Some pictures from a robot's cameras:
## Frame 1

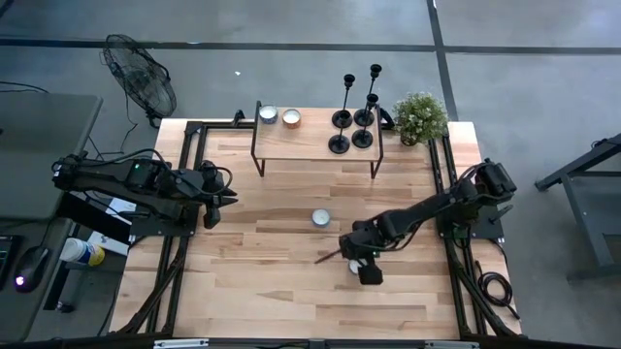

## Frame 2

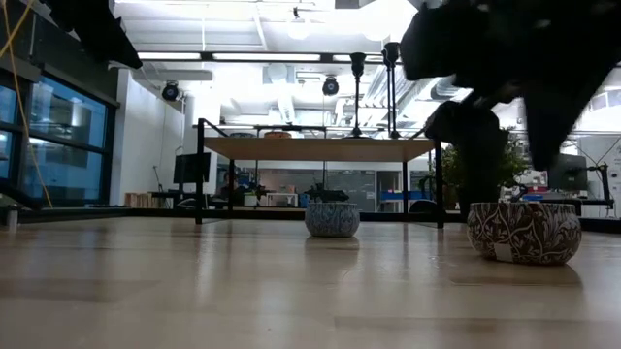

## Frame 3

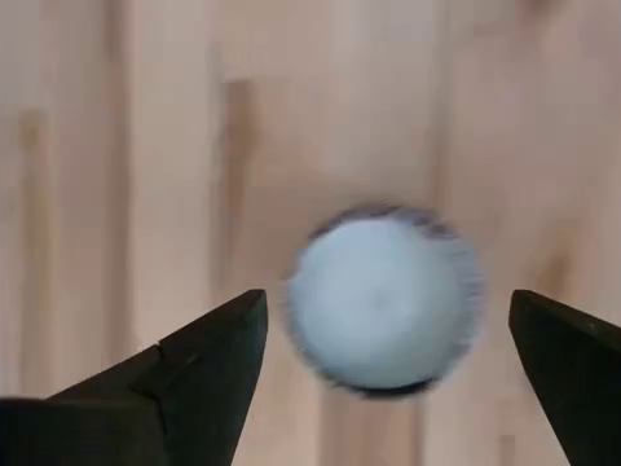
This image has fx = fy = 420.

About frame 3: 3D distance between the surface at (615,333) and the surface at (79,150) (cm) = 20.8
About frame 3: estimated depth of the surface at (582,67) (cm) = 13.0
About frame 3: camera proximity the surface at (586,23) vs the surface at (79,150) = surface at (586,23)
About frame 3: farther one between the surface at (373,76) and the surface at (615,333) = surface at (373,76)
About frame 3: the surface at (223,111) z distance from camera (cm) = 17.3
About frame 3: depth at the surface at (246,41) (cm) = 16.6
